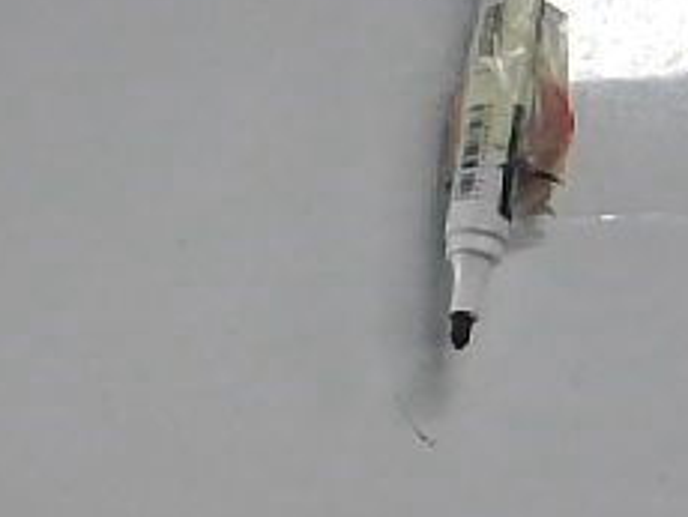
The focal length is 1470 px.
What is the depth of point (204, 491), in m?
0.34
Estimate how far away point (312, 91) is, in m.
0.37
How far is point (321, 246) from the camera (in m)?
0.36
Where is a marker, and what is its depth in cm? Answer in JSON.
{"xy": [501, 70], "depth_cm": 34.0}
